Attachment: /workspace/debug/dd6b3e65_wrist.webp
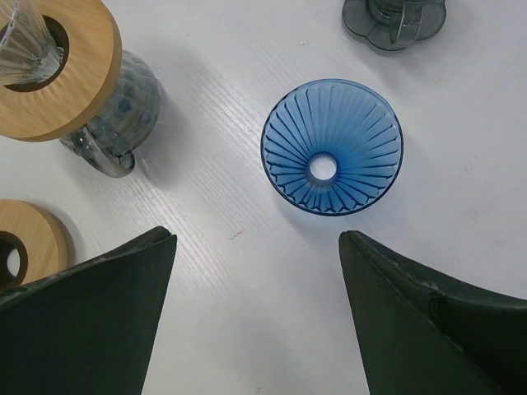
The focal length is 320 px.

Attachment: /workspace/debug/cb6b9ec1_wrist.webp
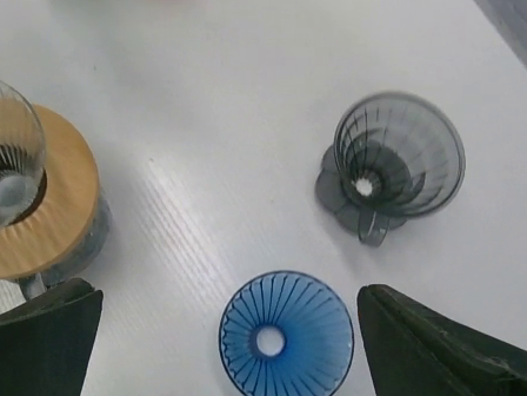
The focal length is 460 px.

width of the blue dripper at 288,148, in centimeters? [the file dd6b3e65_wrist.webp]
Width-wise, the blue dripper at 288,148 comes in at 9.3 centimetres.

